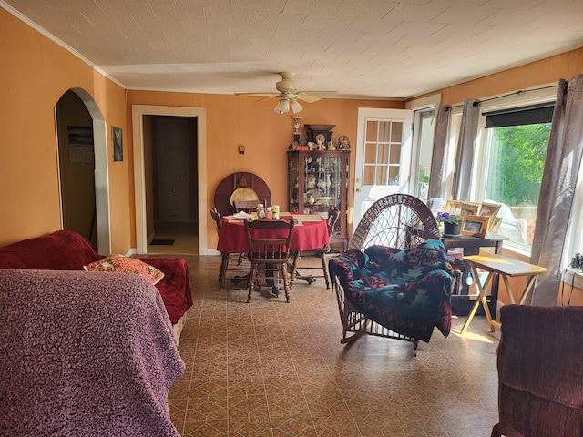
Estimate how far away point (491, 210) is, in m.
3.992
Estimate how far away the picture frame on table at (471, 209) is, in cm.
415.2
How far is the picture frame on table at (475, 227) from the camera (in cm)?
396.3
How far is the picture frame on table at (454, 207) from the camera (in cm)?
434.4
